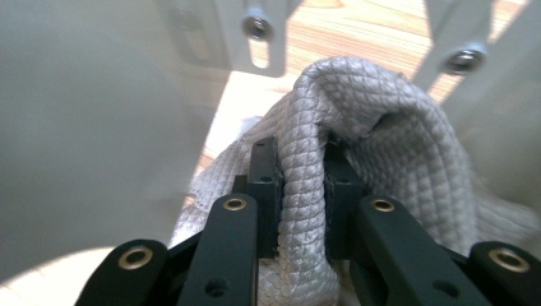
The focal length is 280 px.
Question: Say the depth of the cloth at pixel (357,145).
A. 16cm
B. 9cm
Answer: B

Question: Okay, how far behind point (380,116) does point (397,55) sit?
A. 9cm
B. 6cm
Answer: B

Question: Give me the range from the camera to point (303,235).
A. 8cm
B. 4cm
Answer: A

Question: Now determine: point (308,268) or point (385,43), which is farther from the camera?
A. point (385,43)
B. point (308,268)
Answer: A

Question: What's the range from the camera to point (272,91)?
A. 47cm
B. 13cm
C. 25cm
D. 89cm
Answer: B

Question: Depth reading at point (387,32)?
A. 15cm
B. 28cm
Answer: A

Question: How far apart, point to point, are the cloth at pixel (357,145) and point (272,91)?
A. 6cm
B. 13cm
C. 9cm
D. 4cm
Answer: A

